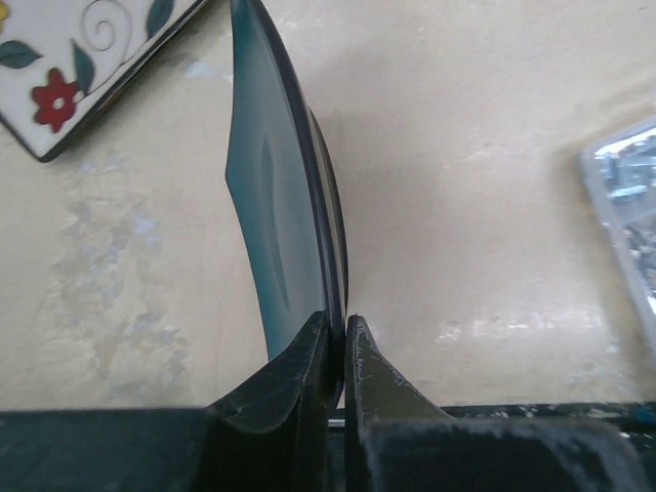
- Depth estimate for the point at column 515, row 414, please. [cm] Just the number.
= 30.9
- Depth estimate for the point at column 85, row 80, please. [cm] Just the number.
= 32.0
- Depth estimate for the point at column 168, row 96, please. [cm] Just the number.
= 32.6
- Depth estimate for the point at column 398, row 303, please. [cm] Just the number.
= 31.4
